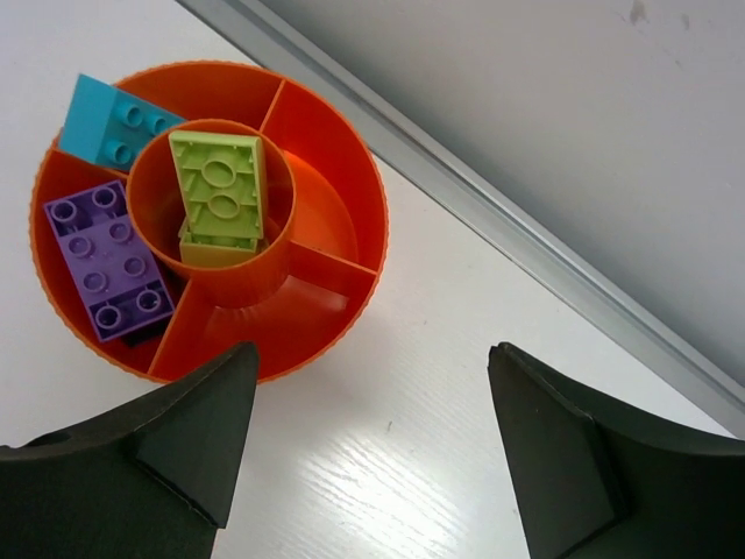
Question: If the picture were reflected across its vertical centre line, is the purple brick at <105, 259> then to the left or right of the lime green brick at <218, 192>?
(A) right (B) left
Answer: A

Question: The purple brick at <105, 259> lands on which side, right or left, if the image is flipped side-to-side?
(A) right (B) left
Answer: A

